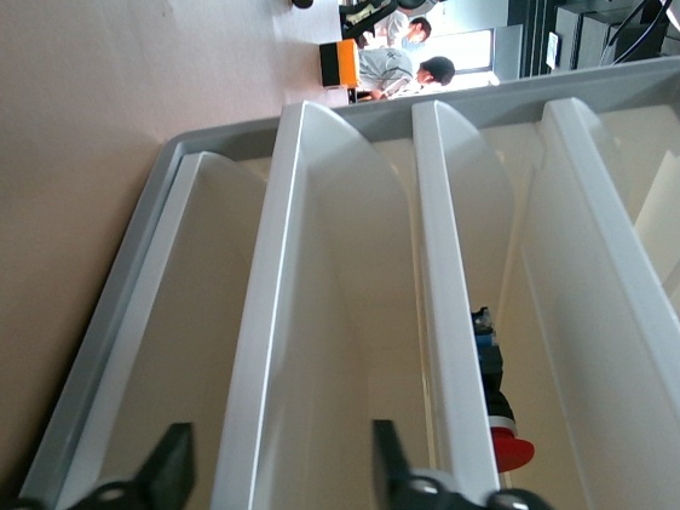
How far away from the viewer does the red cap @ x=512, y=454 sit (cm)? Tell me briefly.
Around 20.9 cm.

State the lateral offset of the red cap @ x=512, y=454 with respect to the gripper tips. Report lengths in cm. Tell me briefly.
Best guess: 9.9 cm right.

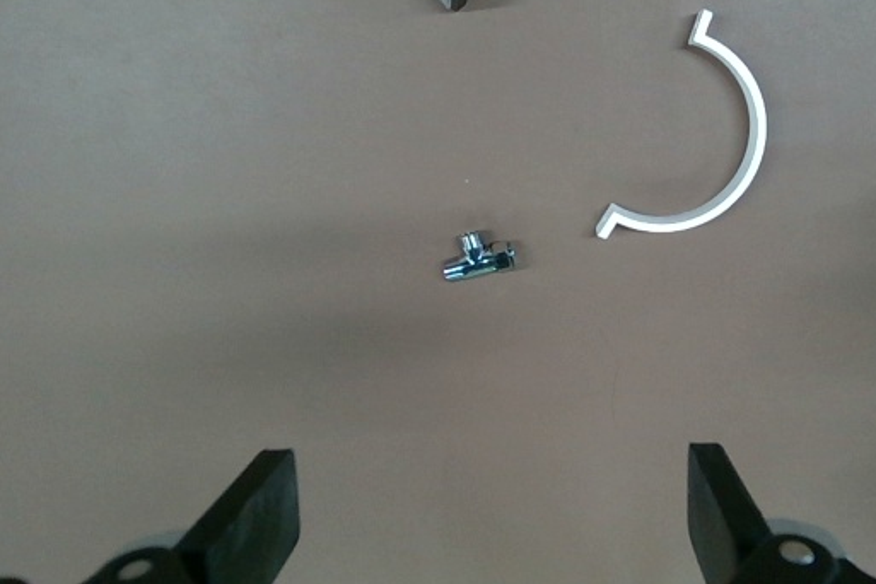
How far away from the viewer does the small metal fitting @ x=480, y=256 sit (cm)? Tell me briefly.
Around 54.4 cm.

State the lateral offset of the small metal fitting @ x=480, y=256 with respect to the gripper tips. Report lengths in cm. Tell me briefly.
Best guess: 3.7 cm left.

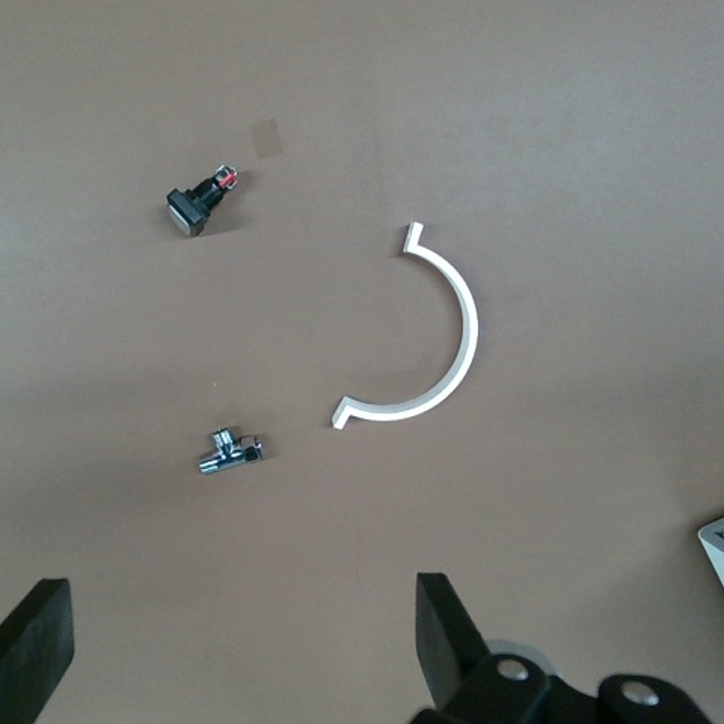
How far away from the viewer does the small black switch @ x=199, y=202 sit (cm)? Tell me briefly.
Around 47.8 cm.

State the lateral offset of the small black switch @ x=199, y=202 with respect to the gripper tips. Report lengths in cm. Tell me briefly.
Best guess: 5.9 cm left.

